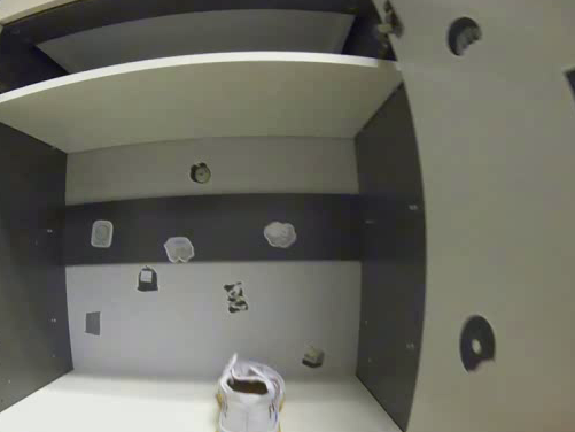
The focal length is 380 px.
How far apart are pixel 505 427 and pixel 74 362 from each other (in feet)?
2.10

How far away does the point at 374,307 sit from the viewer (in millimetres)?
495

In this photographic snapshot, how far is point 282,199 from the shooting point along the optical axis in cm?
58.8

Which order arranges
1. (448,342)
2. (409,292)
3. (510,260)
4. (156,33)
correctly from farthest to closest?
(156,33) → (409,292) → (448,342) → (510,260)

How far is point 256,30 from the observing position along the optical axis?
51.9 centimetres

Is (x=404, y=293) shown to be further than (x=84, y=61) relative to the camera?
No

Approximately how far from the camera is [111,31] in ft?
1.51

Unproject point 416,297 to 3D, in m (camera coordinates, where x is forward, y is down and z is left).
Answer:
(0.366, 0.089, -0.139)

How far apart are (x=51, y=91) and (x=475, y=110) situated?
16.31 inches

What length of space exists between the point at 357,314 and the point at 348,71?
405 millimetres

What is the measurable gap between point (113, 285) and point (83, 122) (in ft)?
1.00

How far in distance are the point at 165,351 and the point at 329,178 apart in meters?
0.42

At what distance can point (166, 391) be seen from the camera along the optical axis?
0.44m

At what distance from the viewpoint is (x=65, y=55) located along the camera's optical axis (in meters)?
0.49

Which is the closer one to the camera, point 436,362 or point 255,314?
point 436,362

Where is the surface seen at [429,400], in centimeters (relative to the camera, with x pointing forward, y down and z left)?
(26.0, 16.5, -13.1)

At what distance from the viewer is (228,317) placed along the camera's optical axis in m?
0.55

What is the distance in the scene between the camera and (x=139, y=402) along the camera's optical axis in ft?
1.28

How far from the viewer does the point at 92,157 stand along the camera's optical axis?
57.7 centimetres

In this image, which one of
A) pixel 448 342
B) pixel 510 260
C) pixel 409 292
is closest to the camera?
pixel 510 260

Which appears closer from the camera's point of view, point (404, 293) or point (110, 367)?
point (404, 293)

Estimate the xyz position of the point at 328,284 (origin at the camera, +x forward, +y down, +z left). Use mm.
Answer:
(569, 119, -67)

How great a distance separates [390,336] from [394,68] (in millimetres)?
353
